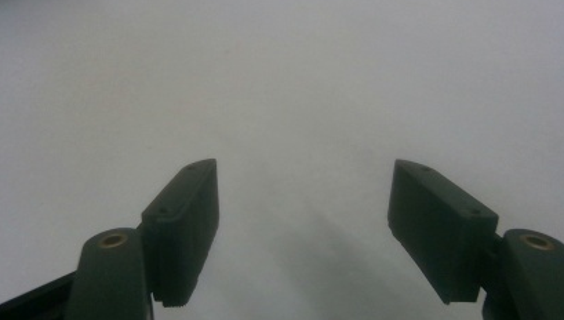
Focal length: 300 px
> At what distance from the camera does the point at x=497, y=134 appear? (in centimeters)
18.1 centimeters.
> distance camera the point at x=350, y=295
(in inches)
5.6 inches.
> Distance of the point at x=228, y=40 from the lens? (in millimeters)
241 millimeters.
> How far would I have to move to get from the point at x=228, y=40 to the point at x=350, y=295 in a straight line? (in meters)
0.204 meters.
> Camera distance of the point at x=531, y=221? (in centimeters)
15.3 centimeters.
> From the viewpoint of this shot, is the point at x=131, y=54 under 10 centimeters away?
No.
